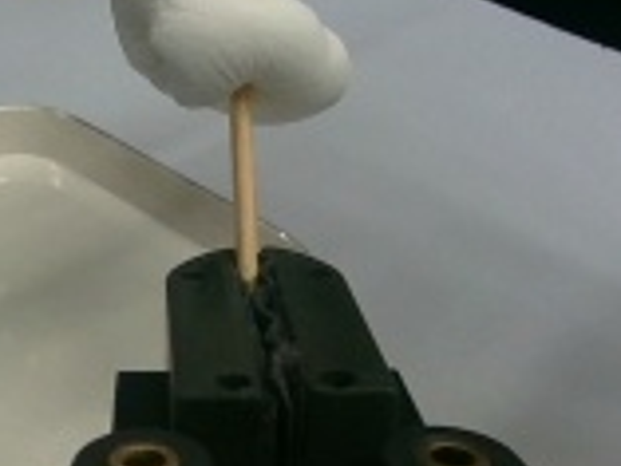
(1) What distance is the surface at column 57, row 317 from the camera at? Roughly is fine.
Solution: 259 mm
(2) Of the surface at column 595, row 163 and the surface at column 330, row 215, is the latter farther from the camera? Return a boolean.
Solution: false
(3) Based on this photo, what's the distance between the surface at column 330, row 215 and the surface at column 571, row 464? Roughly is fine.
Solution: 127 mm
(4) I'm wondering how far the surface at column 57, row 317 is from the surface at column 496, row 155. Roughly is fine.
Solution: 225 mm
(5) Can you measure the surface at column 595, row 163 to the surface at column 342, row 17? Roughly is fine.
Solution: 161 mm
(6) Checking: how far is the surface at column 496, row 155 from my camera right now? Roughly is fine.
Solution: 406 mm
